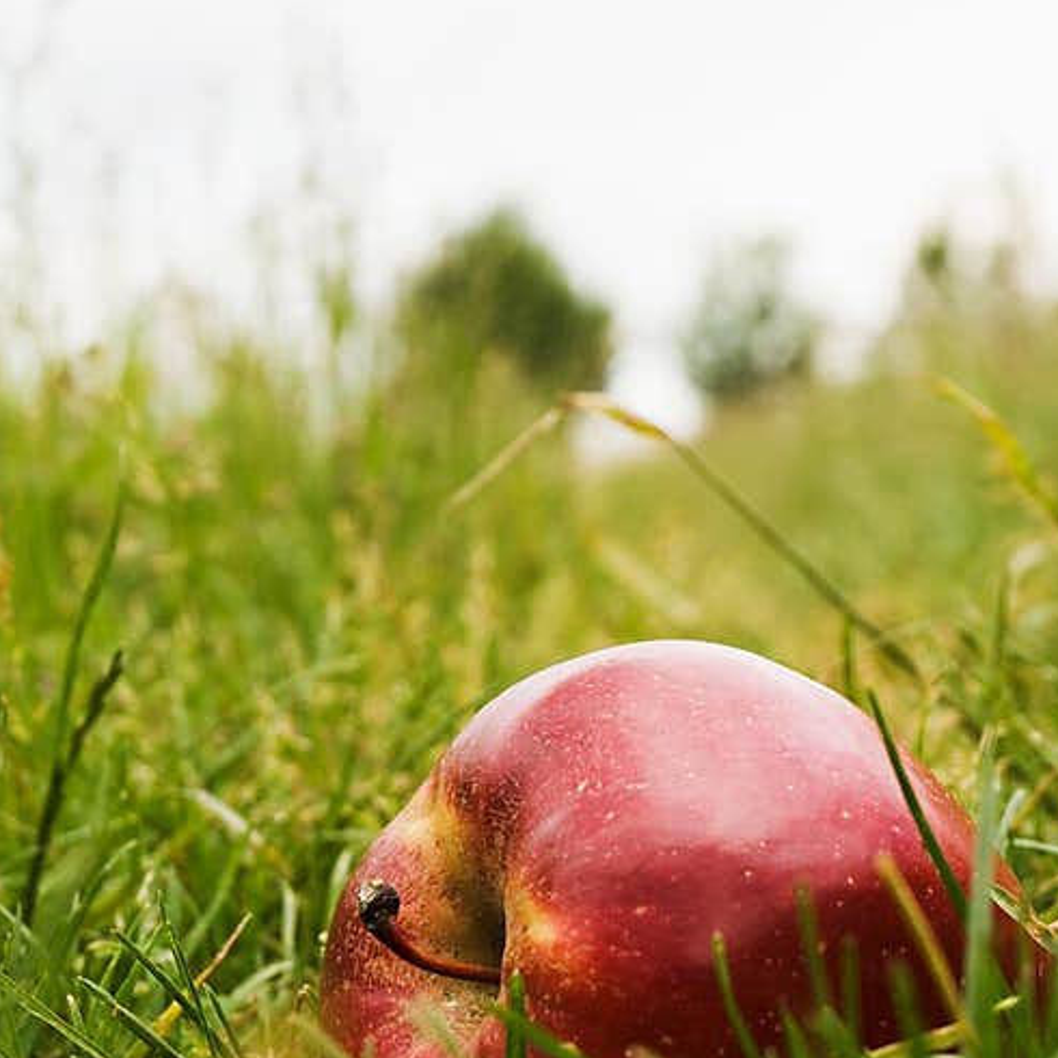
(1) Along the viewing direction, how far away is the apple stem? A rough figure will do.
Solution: 11 in.
